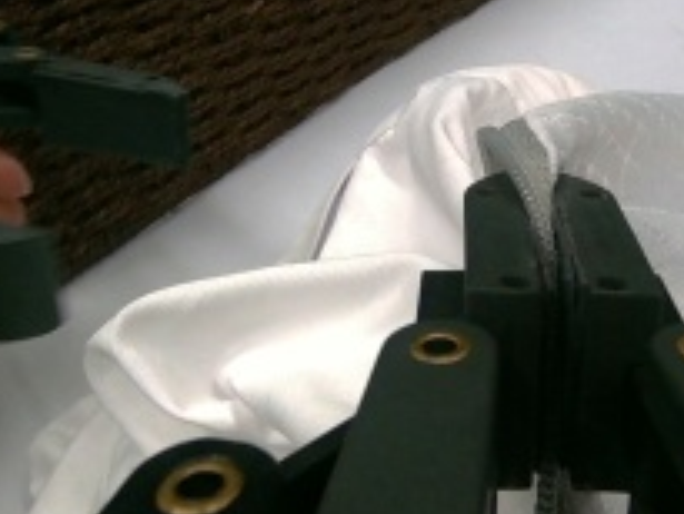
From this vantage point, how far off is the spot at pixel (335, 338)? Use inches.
About 7.3 in.
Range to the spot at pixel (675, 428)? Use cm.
About 6.3 cm.
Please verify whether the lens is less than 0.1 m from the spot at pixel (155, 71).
Nope.
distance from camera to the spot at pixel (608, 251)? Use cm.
About 8.4 cm.
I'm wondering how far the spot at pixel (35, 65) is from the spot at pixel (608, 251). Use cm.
About 16.5 cm.
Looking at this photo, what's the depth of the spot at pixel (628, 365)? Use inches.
About 3.0 in.
